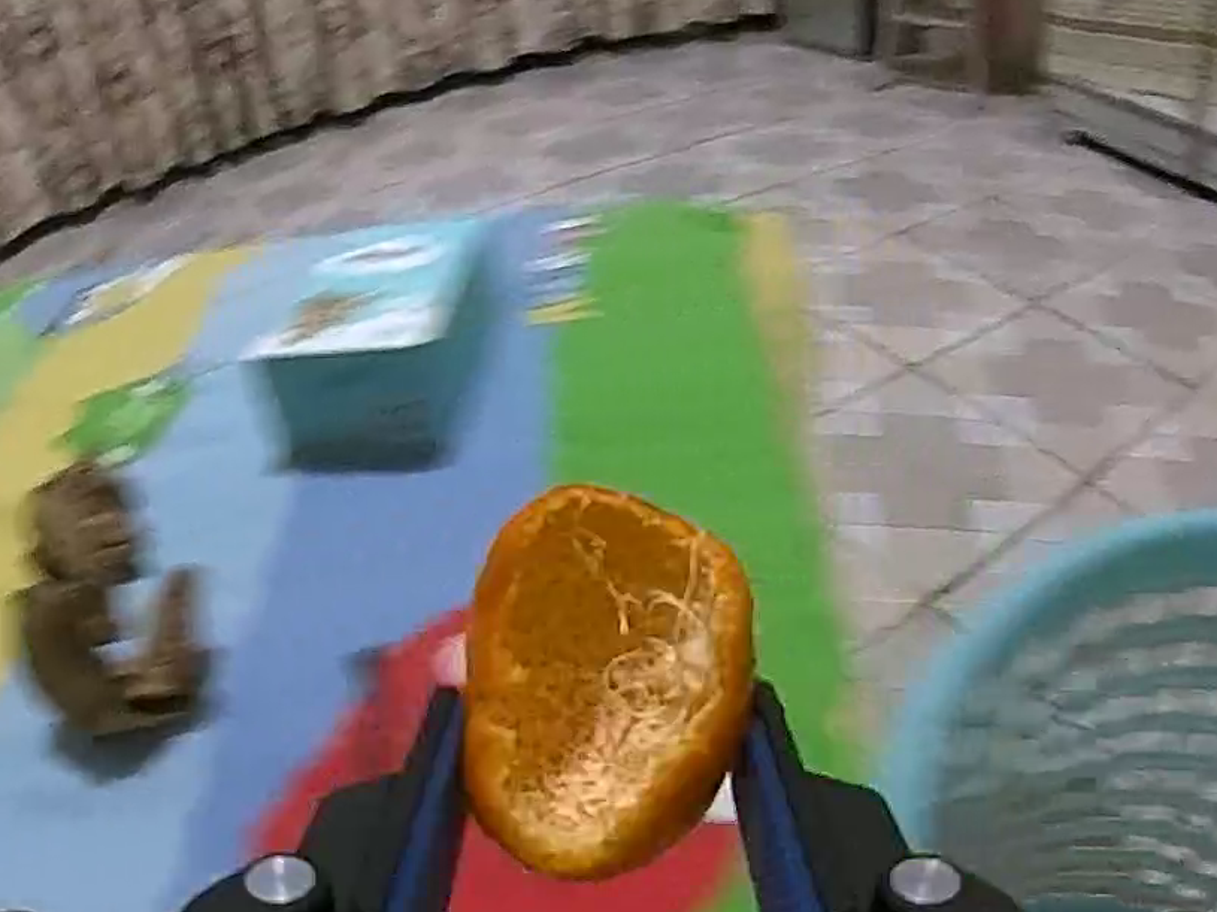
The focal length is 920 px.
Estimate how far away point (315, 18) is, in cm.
215.9
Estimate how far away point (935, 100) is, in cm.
211.6
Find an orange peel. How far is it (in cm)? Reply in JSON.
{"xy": [611, 684], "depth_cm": 10.6}
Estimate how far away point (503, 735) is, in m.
0.10
